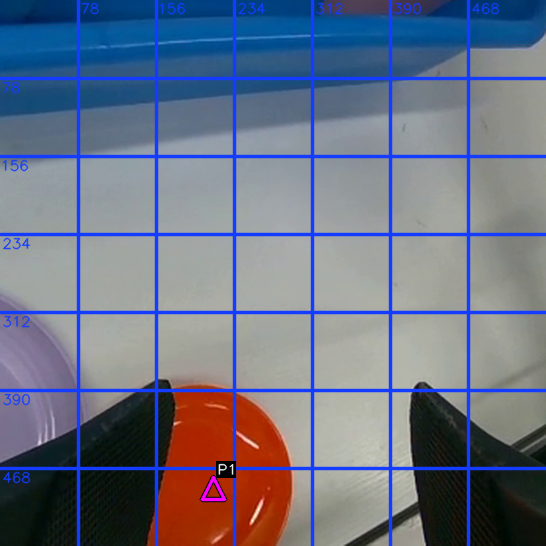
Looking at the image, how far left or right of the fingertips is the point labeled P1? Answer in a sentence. The left/right displacement of the point labeled P1 relative to the tool tip is 67 mm to the left.
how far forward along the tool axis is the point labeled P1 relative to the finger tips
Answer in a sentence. The forward offset of the point labeled P1 from the gripper's fingertips along the gripper's axis is 102 mm.
